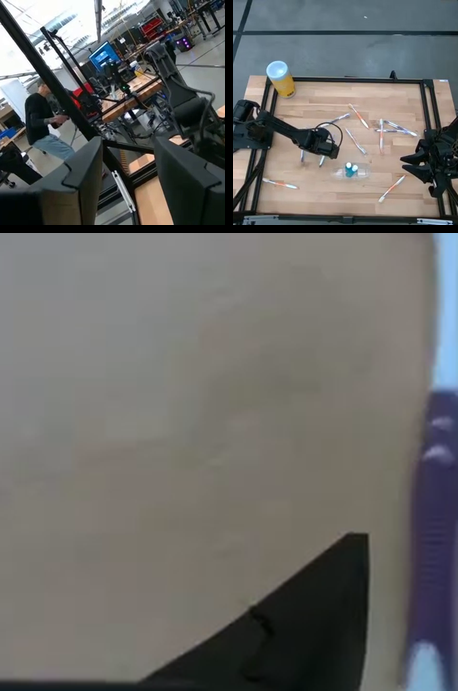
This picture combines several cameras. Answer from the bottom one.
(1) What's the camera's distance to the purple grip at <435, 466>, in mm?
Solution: 122
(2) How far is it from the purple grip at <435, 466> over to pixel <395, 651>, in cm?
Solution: 4.1
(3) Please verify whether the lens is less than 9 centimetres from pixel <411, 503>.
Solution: No
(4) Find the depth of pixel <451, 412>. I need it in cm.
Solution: 12.1
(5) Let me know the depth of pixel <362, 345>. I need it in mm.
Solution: 121
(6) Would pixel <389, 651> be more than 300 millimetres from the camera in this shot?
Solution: No
